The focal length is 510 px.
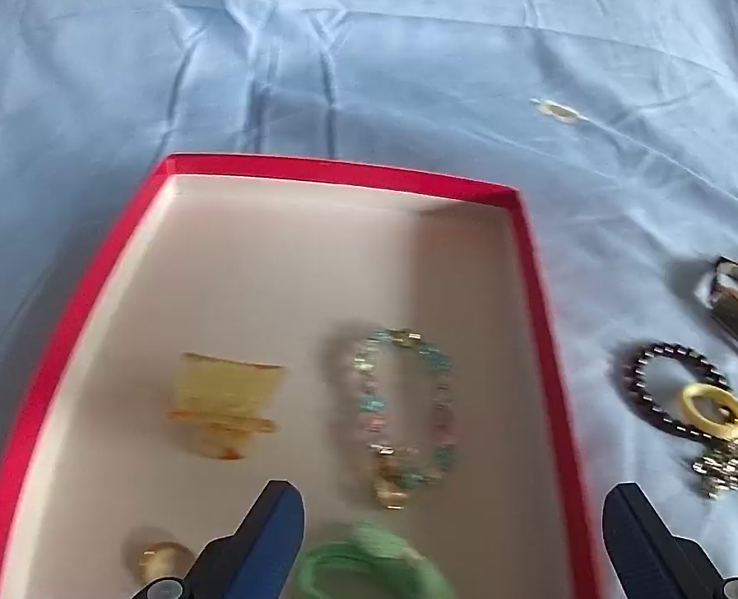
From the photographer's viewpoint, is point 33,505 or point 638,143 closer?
point 33,505

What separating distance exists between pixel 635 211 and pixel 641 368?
4.96 inches

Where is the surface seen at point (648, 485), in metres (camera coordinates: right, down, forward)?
(0.116, 0.077, 0.179)

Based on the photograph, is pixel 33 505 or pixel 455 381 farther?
pixel 455 381

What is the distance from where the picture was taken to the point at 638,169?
0.347m

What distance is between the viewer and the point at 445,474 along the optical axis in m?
0.186

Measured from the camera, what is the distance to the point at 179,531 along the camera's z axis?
16.3 cm

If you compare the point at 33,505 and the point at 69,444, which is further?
the point at 69,444

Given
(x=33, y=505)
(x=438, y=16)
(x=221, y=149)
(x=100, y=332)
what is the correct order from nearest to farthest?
(x=33, y=505), (x=100, y=332), (x=221, y=149), (x=438, y=16)

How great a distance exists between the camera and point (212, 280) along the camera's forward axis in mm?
250

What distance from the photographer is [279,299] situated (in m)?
0.245

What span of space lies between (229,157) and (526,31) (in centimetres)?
33.2

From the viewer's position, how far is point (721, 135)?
16.55 inches

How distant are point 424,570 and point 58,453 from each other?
0.155m

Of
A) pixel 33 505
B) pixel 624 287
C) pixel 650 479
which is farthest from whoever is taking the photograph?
pixel 624 287

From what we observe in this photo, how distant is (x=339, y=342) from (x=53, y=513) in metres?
0.147

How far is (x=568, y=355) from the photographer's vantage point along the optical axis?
234 millimetres

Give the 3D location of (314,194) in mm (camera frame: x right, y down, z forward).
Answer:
(-33, -61, 293)

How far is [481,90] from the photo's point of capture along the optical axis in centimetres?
41.1

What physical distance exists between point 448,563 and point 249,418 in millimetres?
88

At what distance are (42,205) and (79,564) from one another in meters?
0.260

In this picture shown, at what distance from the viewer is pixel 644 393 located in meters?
0.216

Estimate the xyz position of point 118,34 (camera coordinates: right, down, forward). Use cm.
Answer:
(-24.1, -24.9, 38.4)
